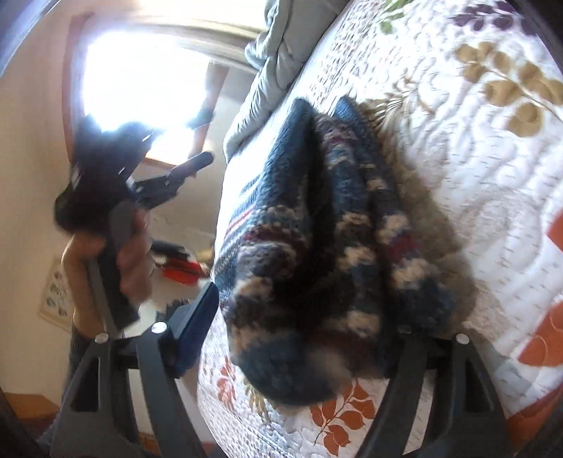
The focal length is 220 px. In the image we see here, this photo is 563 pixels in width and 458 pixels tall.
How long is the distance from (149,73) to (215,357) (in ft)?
7.286

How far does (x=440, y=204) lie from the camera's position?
97 millimetres

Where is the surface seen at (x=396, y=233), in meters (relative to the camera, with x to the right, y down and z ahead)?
(0.052, 0.001, 0.090)

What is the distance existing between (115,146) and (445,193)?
8.81 inches

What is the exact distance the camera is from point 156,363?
53 millimetres

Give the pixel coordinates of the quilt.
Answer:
[474, 158]

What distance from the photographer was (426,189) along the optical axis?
108 millimetres

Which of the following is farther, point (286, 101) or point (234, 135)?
point (234, 135)

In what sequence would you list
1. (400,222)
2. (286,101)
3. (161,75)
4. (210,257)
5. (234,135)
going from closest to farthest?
(400,222), (286,101), (234,135), (161,75), (210,257)

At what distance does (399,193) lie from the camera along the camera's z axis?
0.430ft

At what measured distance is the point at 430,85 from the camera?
0.103m

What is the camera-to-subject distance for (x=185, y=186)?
2434mm

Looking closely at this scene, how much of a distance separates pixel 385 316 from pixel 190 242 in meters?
3.100

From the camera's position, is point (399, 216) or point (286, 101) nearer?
point (399, 216)

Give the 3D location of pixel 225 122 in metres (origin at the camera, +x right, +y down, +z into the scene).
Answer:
(-0.554, -1.040, 1.841)

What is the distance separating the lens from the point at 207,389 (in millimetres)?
590

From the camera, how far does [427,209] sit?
0.106m

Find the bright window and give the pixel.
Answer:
(151, 77)

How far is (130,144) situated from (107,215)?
0.204 ft

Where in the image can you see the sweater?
(316, 229)
